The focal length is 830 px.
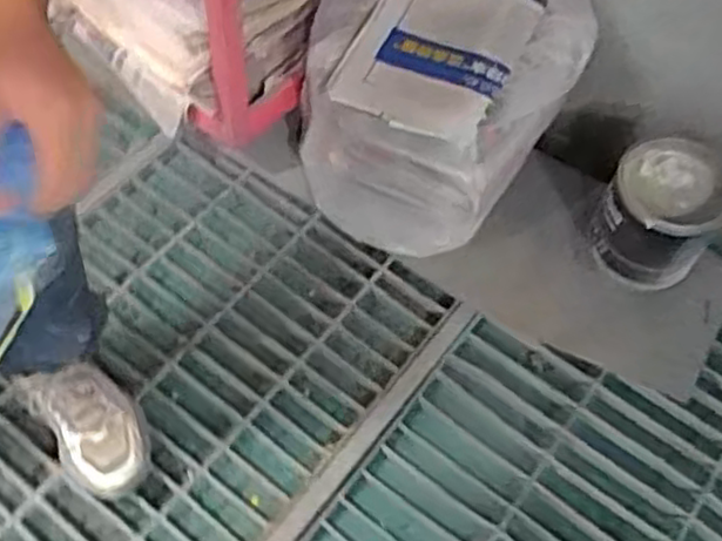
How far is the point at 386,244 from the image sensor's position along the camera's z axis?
45.54 inches

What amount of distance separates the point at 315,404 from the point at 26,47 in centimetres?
75.5

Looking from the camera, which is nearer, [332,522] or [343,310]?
[332,522]

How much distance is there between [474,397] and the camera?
1137 millimetres

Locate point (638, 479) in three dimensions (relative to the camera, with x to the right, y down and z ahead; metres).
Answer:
(0.361, 0.273, 1.108)

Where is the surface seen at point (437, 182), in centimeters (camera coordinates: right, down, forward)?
(9.7, -11.3, 107.2)

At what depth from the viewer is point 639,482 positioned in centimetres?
110.4

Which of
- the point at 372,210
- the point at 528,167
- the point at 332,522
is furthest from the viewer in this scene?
the point at 528,167

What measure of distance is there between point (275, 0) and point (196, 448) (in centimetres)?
61.0

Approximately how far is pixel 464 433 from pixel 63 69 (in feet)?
2.633

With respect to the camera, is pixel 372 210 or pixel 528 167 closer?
pixel 372 210

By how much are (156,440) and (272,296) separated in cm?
25.8

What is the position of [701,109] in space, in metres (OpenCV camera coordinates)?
(0.486, -0.230, 1.212)

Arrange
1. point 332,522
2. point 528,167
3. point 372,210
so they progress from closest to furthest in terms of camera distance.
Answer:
point 332,522 → point 372,210 → point 528,167

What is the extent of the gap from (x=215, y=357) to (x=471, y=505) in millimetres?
395

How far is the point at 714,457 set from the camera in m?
1.111

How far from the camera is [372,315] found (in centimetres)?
119.9

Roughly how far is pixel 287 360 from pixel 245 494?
0.189 metres

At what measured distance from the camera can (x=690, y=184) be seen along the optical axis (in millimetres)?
1097

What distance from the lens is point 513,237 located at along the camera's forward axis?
50.05 inches

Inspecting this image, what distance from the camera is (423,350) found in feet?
3.813

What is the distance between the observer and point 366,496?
106.9 cm
